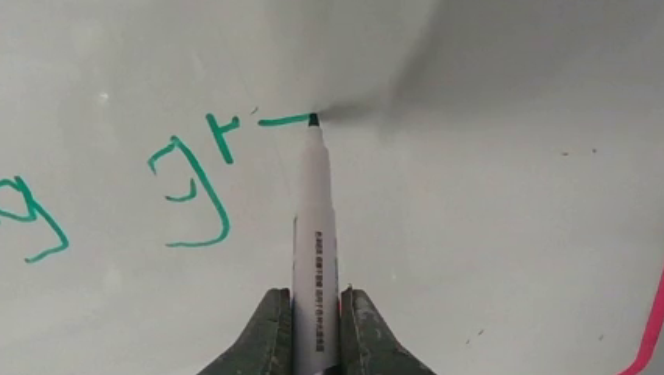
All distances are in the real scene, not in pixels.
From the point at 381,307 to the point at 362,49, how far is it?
115mm

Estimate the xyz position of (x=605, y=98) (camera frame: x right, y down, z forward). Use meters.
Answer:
(0.075, -0.024, 0.187)

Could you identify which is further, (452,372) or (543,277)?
(452,372)

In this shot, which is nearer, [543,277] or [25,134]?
[25,134]

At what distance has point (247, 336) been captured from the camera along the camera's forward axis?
0.372 ft

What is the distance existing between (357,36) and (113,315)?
0.15 meters

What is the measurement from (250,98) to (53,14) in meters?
0.05

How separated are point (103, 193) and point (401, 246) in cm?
9.8

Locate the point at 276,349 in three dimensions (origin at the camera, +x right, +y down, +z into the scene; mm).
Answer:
(-9, 26, 107)

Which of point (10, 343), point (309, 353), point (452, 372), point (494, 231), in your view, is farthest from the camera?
point (452, 372)

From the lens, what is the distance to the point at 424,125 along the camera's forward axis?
0.627ft

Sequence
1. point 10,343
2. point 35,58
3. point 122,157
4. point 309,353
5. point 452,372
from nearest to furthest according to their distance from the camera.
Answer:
point 309,353, point 35,58, point 122,157, point 10,343, point 452,372

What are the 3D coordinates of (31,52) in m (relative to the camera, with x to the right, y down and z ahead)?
(-0.075, -0.034, 0.168)

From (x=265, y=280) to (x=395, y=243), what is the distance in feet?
0.16

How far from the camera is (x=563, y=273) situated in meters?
0.24

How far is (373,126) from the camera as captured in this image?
0.19m

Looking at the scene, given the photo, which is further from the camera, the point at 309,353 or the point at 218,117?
the point at 218,117

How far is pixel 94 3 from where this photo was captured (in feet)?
0.52

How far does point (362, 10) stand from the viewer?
16.5 cm

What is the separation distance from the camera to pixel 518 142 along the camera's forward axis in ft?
0.65

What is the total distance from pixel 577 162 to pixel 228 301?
0.13 m

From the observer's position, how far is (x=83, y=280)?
0.23 m

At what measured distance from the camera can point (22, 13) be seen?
0.525ft
